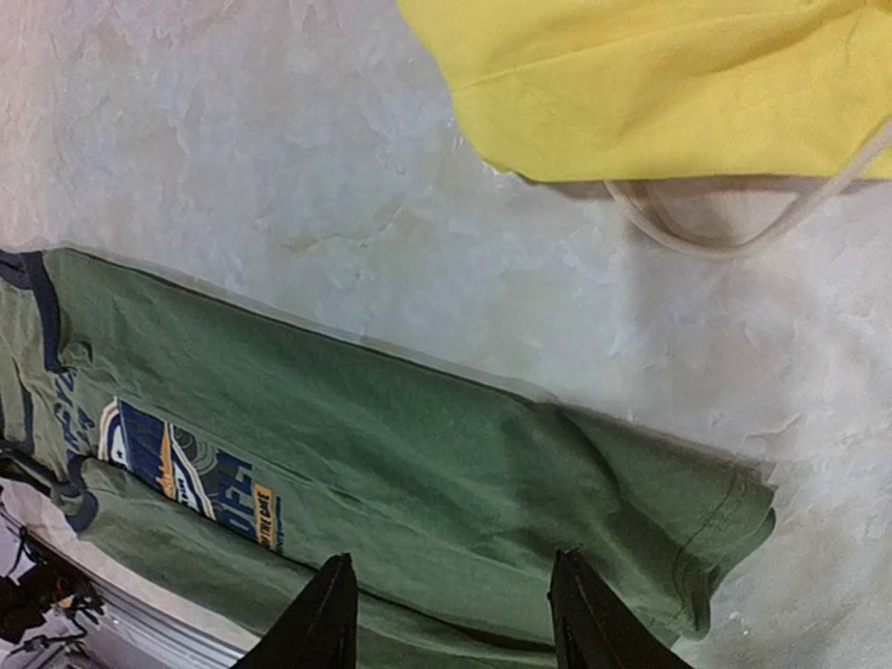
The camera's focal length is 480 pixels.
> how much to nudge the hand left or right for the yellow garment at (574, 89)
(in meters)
The lateral offset of the yellow garment at (574, 89) from the gripper fingertips is 0.029m right.
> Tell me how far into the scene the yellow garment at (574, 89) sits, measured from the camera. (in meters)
The distance from the camera to the yellow garment at (574, 89) is 0.100m.
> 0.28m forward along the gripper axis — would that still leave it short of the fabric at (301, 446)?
No
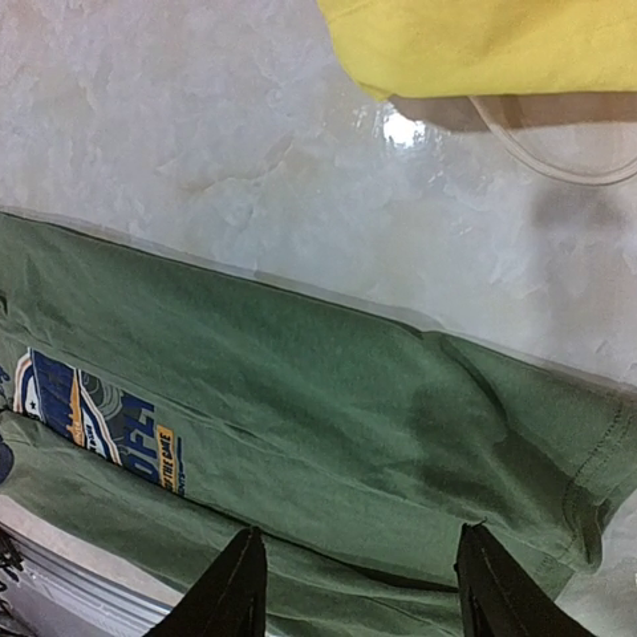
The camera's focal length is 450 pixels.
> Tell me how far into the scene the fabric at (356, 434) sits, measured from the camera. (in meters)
The distance from the camera to the fabric at (356, 434) is 0.206m.
